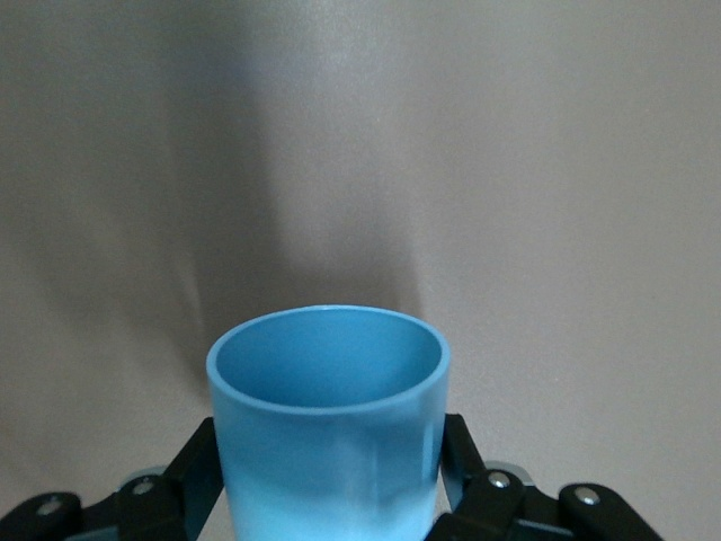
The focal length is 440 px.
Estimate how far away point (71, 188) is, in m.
0.16
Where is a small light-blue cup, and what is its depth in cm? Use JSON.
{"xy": [329, 393], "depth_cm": 17.4}
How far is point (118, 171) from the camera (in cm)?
15.9
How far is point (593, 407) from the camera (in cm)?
19.8
